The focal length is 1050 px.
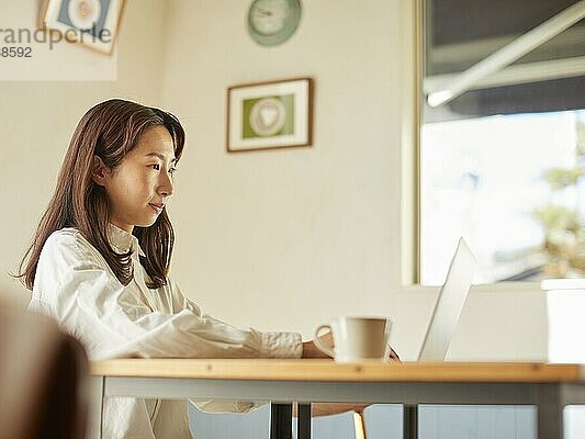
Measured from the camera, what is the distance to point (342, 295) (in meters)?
3.74

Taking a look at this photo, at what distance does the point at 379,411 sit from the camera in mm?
3421

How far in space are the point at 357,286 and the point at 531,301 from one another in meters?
0.63

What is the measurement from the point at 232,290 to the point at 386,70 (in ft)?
3.28

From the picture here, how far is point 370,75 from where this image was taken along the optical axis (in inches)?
151

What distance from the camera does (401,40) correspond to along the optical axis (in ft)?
12.4

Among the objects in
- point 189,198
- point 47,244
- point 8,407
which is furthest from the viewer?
point 189,198

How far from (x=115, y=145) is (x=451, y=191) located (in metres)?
1.93

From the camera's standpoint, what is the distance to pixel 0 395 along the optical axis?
14.2 inches

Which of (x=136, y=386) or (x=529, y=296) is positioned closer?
(x=136, y=386)

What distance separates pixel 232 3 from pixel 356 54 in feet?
1.92

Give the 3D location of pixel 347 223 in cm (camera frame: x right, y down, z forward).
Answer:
(20, 1, 381)

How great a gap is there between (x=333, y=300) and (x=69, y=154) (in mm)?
1887

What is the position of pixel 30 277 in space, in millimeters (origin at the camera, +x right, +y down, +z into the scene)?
(-493, 108, 1960)

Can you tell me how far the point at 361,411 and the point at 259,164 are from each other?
1491 mm

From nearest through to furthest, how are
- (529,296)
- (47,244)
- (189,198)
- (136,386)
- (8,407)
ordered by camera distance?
(8,407)
(136,386)
(47,244)
(529,296)
(189,198)

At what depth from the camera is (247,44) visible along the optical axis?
4.07m

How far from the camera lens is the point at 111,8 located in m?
3.96

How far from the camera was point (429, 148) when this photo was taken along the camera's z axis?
3752 millimetres

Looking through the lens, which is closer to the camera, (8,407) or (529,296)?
(8,407)

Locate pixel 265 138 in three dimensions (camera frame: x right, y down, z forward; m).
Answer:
(-0.10, -0.31, 3.96)

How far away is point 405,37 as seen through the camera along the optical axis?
3.78 m

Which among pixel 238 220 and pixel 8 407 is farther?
pixel 238 220
